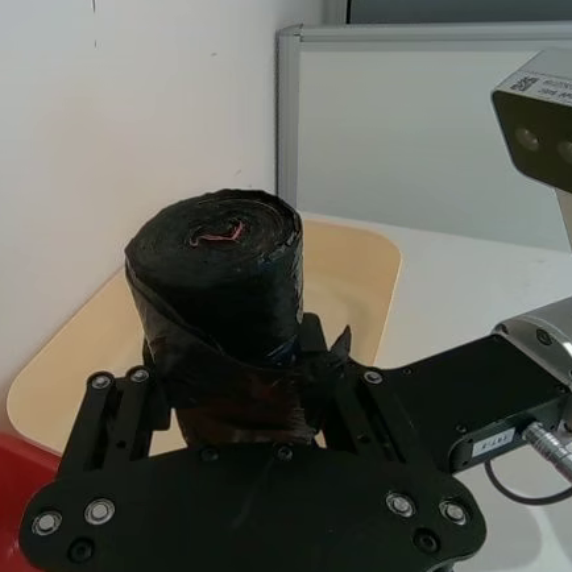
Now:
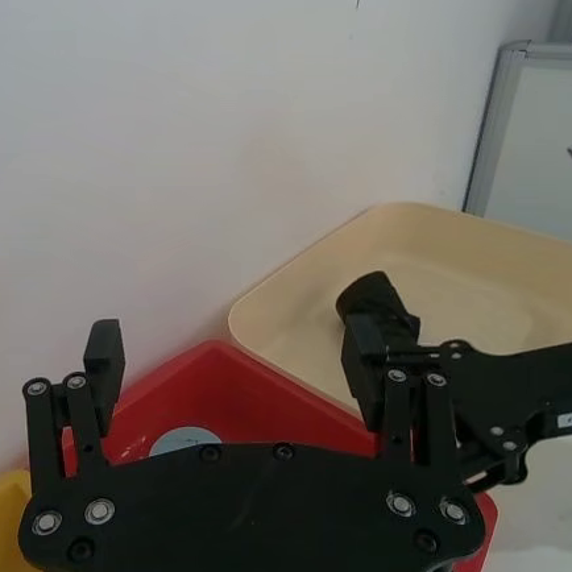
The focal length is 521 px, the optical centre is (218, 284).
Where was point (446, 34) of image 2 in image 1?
[214, 28]
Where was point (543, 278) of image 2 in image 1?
[349, 266]
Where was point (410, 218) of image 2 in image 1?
hidden
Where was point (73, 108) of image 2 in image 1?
out of view
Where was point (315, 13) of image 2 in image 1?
[36, 23]
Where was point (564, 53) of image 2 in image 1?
[334, 36]
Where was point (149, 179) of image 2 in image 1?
out of view
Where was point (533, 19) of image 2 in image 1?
[303, 2]
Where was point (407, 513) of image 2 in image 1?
on the gripper
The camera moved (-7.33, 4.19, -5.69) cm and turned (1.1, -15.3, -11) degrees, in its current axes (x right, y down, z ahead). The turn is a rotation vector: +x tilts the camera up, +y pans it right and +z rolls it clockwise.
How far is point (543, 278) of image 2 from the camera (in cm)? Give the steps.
In image 1: (349, 266)
Lens distortion: small
With the camera's turn undone = (349, 266) rotated by (-1.1, 15.3, 11) degrees = (511, 317)
Parallax in y = 317 - 278 = 39 px
Pixels from centre = 317 - 284 = 33 px
Depth = (focal length · move down - pixels from centre · move ahead) / parallax = (521 · 4.19 - 33 · (-5.69)) / 39 = (2182.99 - (-187.77)) / 39 = 2370.76 / 39 = 60.8 cm
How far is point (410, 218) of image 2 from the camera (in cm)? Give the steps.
In image 1: hidden, so can't triangulate
Depth by eye ≈ 67.3 cm
